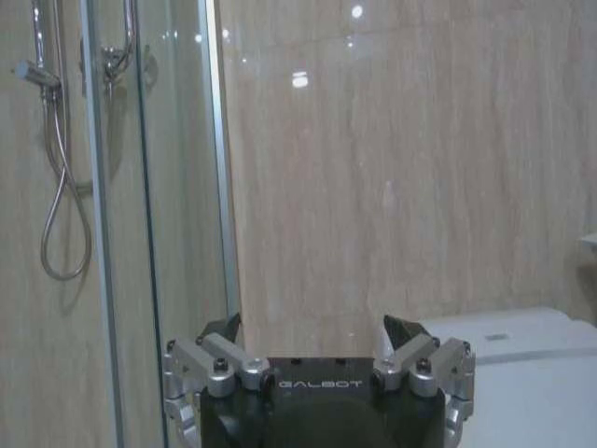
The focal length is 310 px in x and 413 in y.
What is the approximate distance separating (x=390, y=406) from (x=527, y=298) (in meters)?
0.902

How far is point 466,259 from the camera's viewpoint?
823mm

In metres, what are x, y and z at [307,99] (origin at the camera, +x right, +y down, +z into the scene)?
(0.018, -0.281, 0.884)

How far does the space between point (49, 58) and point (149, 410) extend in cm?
86.2

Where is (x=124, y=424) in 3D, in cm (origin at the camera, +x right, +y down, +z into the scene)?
(-25.8, 21.6, 43.8)

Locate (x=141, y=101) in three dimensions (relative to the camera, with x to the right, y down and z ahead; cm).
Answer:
(-25.7, -15.2, 48.5)

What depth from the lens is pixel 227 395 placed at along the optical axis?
0.392ft

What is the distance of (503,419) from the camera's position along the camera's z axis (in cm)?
45.8

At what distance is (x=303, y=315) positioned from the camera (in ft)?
2.775

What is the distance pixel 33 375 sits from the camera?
91.3cm

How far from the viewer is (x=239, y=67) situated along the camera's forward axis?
90.2 centimetres

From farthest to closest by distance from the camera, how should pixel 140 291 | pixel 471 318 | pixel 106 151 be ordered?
pixel 471 318, pixel 140 291, pixel 106 151

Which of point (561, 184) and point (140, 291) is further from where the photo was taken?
point (561, 184)

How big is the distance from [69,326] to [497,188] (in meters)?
1.286

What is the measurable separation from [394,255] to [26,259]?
1.115 metres

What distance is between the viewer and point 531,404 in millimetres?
445

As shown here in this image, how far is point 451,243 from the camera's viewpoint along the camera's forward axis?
2.724 feet

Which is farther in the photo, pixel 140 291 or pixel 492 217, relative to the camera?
pixel 492 217

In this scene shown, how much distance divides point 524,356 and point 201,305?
0.673 m

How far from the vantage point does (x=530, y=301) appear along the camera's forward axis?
801 mm

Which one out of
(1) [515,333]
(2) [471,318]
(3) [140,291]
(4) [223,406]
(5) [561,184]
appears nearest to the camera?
(4) [223,406]

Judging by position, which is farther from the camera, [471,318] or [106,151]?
[471,318]

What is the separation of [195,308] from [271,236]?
0.263m
